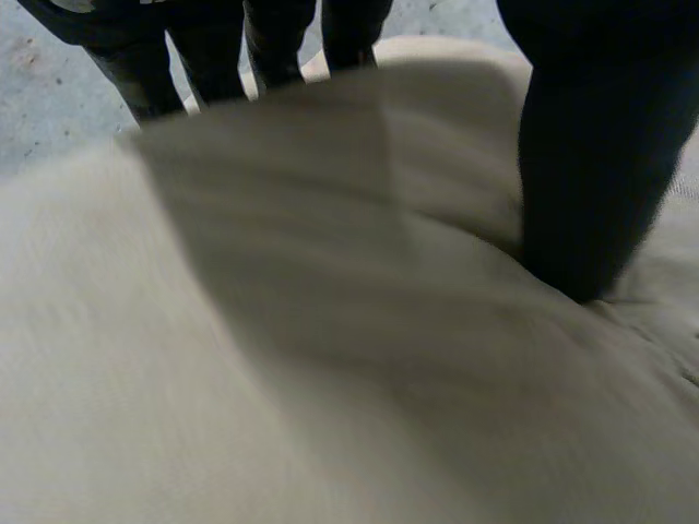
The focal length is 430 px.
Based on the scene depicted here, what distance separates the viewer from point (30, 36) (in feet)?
1.362

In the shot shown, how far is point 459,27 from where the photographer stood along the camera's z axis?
0.550m

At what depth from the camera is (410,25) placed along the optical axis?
530mm

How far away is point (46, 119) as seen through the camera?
41.8cm

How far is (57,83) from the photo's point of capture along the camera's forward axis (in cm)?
42.1

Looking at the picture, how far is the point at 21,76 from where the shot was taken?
412 millimetres
